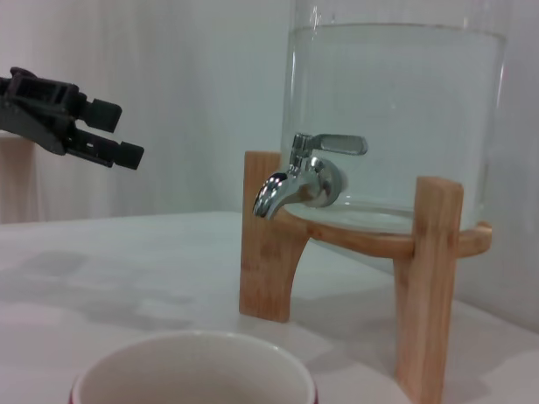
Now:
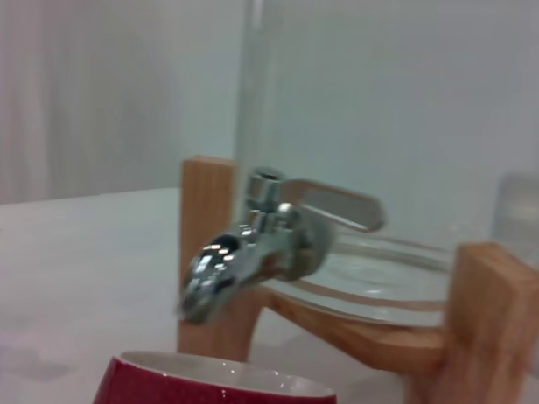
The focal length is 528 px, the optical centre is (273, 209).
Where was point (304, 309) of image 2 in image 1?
[327, 228]
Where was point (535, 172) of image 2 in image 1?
[500, 163]
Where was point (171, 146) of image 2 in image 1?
[224, 175]
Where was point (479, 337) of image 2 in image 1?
[429, 225]
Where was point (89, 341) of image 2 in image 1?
[173, 294]
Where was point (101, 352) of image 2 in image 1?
[183, 300]
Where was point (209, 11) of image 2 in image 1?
[257, 66]
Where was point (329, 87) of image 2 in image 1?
[340, 87]
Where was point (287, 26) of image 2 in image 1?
[314, 53]
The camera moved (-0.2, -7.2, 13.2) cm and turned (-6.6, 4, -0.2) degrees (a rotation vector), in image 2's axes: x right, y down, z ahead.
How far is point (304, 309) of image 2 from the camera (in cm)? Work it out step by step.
Same point in image 1: (327, 228)
Lens distortion: small
Corrected for the turn = (327, 228) rotated by (6.6, -4, 0.2) degrees = (290, 167)
Parallax in y = 167 - 309 = -142 px
Pixels from centre = 167 - 209 = -42 px
Depth = (focal length * move down - pixels from centre * move ahead) / parallax = (528 * (-7.2) - (-42) * 13.2) / (-142) = (-3801.6 - (-554.4)) / (-142) = -3247.2 / (-142) = 22.9 cm
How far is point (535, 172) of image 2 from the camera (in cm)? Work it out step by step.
Same point in image 1: (500, 163)
Lens distortion: small
Corrected for the turn = (500, 163) rotated by (6.6, -4, 0.2) degrees = (461, 104)
Parallax in x = 461 - 535 = -74 px
Pixels from centre = 461 - 273 = 188 px
Depth = (focal length * move right - pixels from centre * move ahead) / parallax = (528 * (-0.2) - 188 * 13.2) / (-74) = (-105.6 - 2481.6) / (-74) = -2587.2 / (-74) = 35.0 cm
